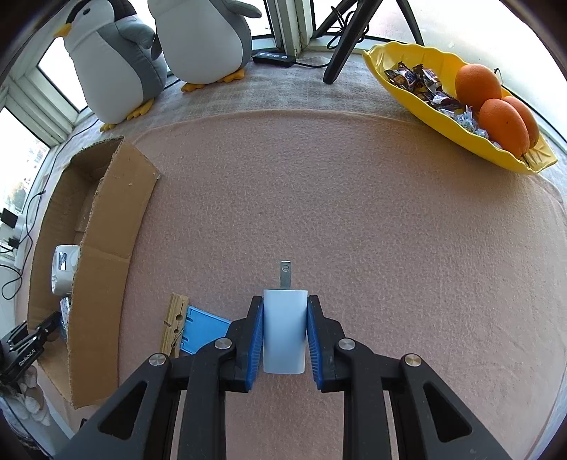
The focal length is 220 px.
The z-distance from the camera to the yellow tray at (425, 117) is 139 mm.
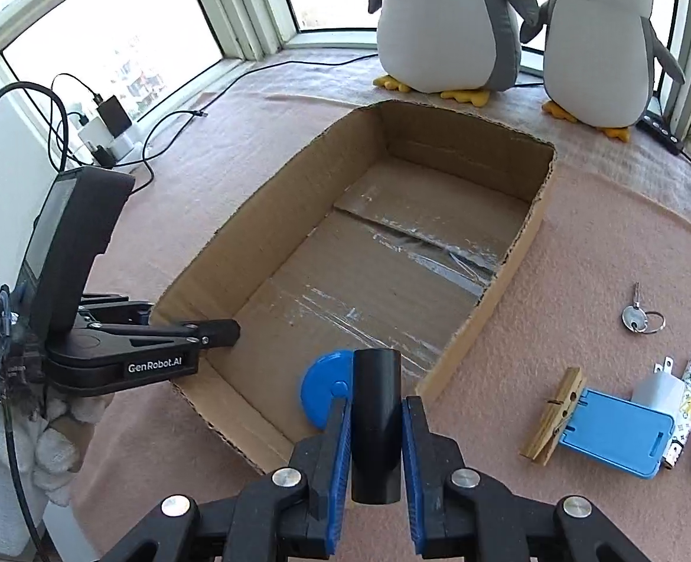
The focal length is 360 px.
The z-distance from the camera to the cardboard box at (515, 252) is 182 mm.
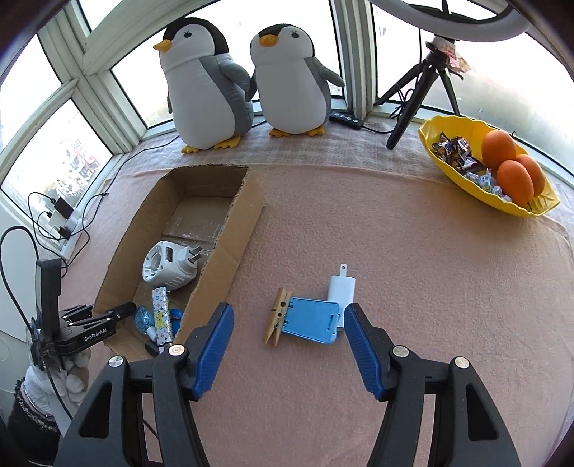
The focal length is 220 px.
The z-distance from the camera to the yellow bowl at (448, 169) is 216 mm.
